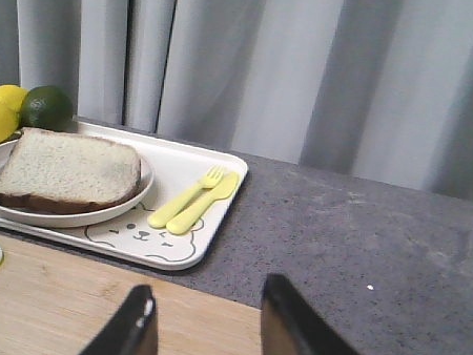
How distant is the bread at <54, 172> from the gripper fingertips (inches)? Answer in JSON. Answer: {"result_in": 17.6}
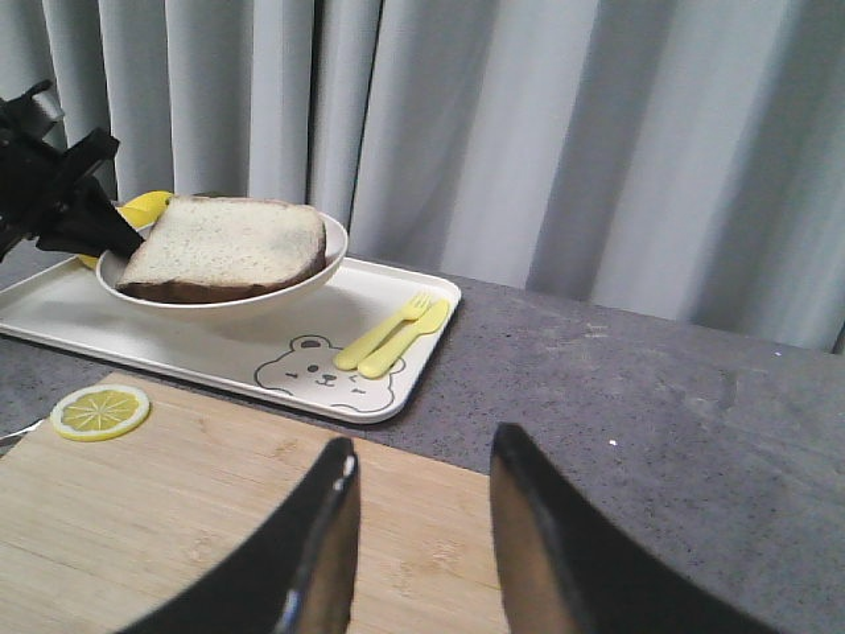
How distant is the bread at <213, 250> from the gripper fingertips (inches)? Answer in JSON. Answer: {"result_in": 16.7}
